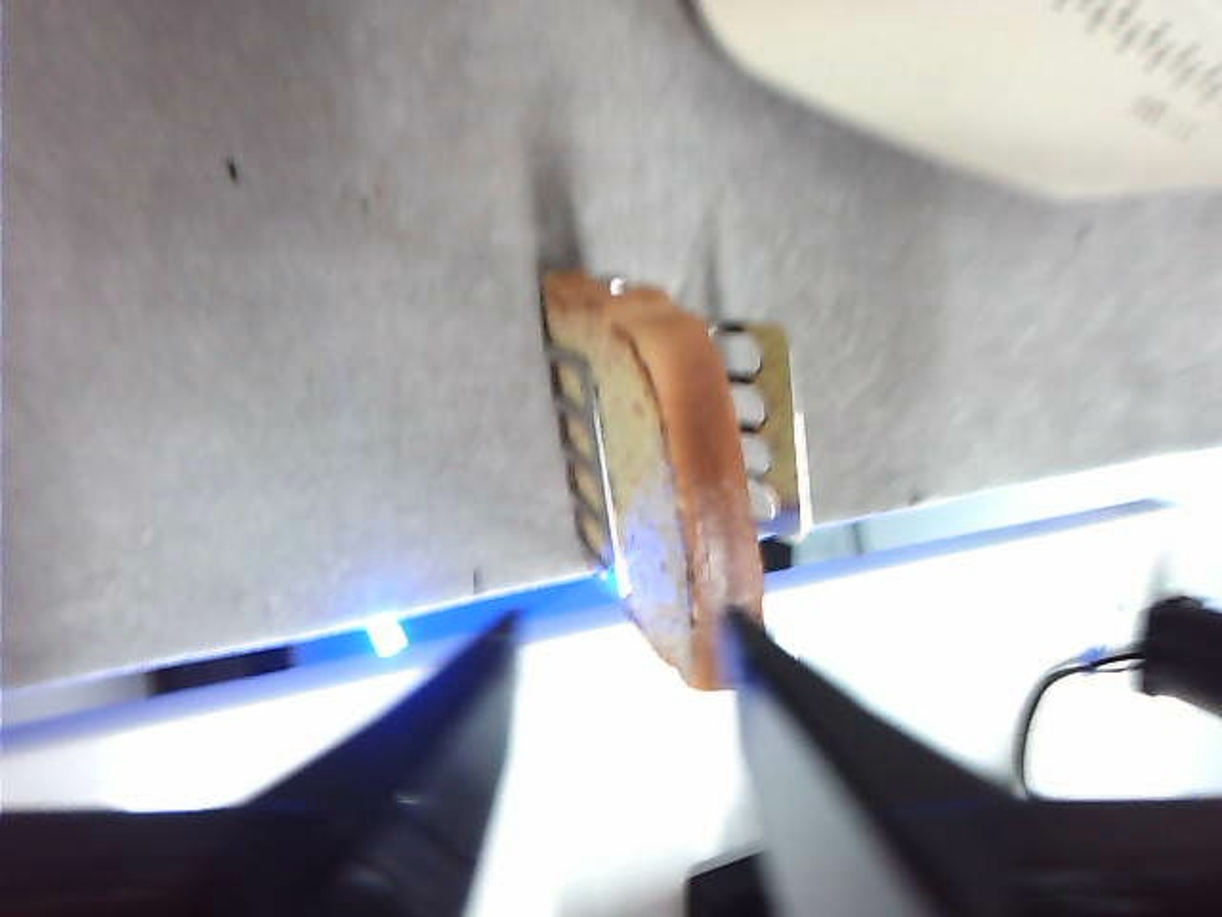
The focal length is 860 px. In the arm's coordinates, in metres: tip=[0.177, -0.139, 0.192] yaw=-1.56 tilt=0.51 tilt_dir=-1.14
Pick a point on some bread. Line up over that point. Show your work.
Bread: pixel (673, 453)
Going straight down, the gripper lands at: (379, 463)
Offset right in the picture ≈ 0.038 m
Offset up in the picture ≈ 0.019 m
Picture right, in the arm's axes = (cos(yaw), sin(yaw)) = (cos(-1.56), sin(-1.56)) = (0.011, -1.000)
Picture up, in the arm's axes = (-sin(yaw), cos(yaw)) = (1.000, 0.011)
Move = offset right · picture right + offset up · picture up = 0.038 · (0.011, -1.000) + 0.019 · (1.000, 0.011) = (0.019, -0.038) m
Goal = tip + move = (0.177, -0.139) + (0.019, -0.038) = (0.196, -0.177) m
Length of the move = √(0.019² + (-0.038)²) = 0.042 m
Lined up before moving (within 0.02 m)? 0.042 ≥ 0.02, so no
